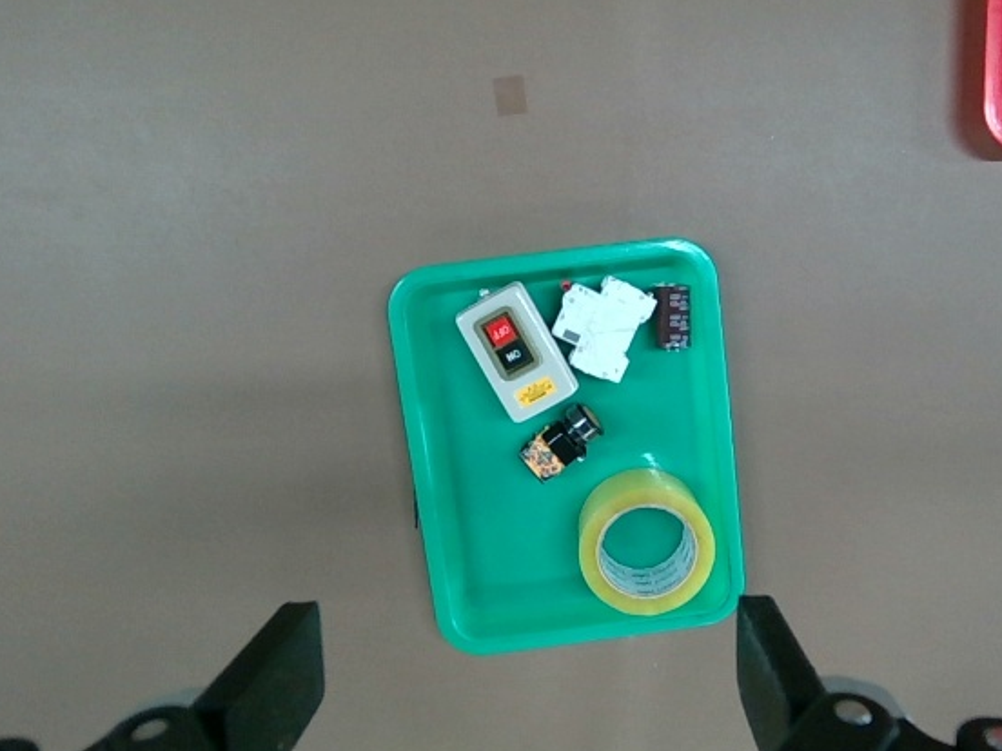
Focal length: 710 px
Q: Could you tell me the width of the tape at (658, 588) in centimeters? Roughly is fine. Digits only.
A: 11
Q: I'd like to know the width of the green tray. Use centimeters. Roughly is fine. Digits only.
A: 26
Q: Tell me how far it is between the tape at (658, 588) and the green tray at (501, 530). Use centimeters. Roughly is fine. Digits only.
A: 14
